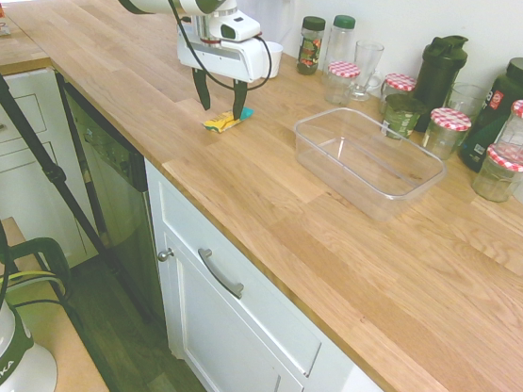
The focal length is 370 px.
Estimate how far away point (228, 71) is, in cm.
71.3
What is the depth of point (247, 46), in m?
0.658
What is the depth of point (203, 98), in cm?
80.5
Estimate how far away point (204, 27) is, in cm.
66.3
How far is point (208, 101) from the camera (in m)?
0.816
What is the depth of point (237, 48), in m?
0.666
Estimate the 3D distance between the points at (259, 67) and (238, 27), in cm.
8.1
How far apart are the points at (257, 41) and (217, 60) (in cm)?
9.2
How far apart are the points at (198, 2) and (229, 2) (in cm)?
11.4
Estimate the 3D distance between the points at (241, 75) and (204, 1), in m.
0.170
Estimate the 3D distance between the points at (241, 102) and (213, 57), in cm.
10.5
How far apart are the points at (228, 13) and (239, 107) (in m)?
0.185
